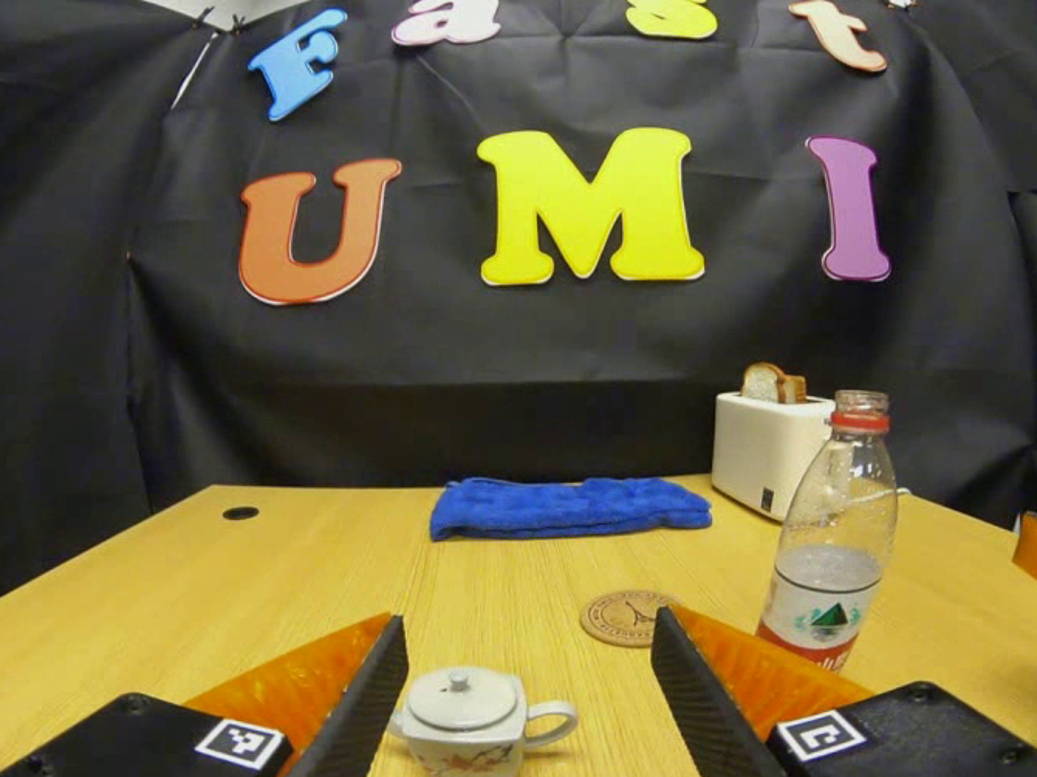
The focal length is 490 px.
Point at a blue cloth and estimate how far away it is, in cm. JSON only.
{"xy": [485, 510], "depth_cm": 58.7}
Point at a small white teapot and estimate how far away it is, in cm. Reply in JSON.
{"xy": [465, 714], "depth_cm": 17.5}
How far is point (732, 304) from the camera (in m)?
0.680
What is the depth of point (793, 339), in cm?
68.7
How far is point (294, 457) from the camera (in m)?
0.745
